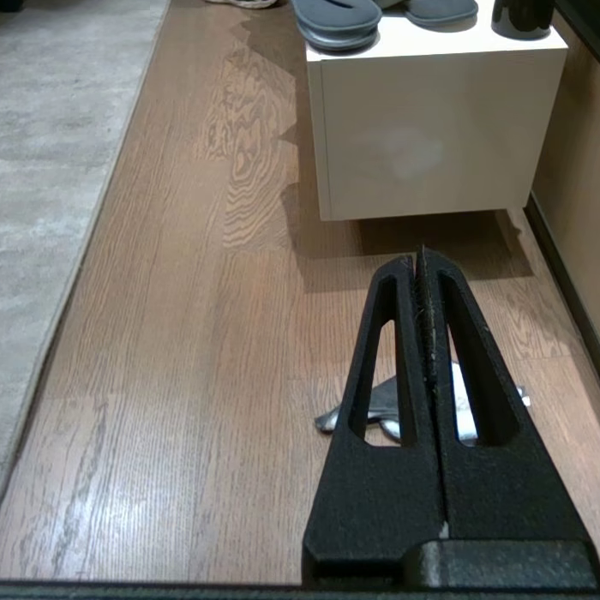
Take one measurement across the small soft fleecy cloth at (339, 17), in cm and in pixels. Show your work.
True span ≈ 12.3 cm
Endpoints: (296, 17), (381, 17)
Span in pixels = 381 − 296 = 85 px
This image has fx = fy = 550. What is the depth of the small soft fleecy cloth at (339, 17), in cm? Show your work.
Distance from the camera = focal length × true span ÷ span in pixels = 550 × 12.3 ÷ 85 = 79.6 cm
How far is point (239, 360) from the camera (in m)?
0.910
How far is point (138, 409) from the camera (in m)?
0.846
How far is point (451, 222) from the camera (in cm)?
114.4
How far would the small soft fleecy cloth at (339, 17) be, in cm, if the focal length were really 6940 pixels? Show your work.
Distance from the camera = focal length × true span ÷ span in pixels = 6940 × 12.3 ÷ 85 = 1004.3 cm
